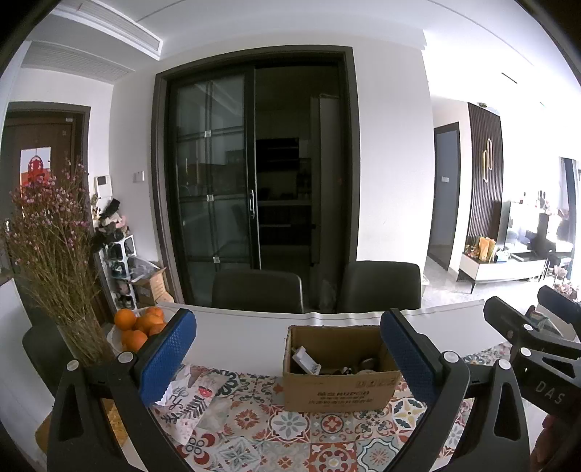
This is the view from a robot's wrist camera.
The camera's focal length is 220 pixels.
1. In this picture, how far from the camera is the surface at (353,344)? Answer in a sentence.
That's 0.48 m.
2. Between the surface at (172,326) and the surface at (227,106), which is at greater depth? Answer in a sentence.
The surface at (227,106) is further.
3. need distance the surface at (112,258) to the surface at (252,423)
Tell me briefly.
Around 1.86 m.
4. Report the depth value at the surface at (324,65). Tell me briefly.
1.27 m, roughly.
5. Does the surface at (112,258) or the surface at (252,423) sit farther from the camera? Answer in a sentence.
The surface at (112,258) lies farther out.
